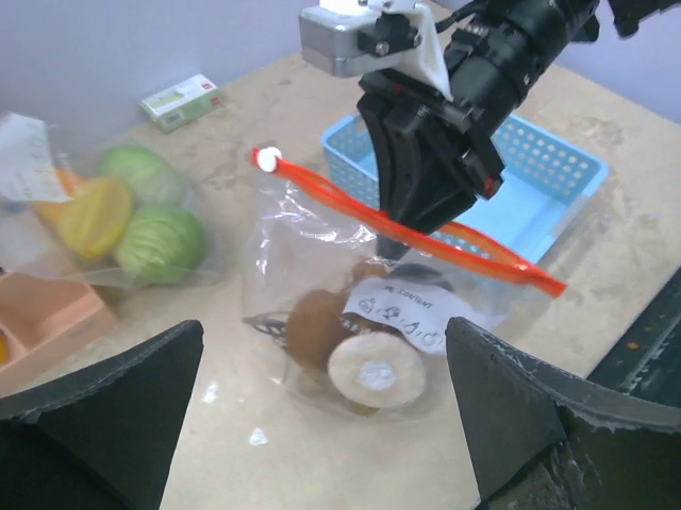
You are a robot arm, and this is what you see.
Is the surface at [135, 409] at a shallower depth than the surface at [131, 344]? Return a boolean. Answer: True
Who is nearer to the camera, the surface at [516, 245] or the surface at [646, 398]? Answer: The surface at [646, 398].
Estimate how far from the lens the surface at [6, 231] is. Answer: 37.9 centimetres.
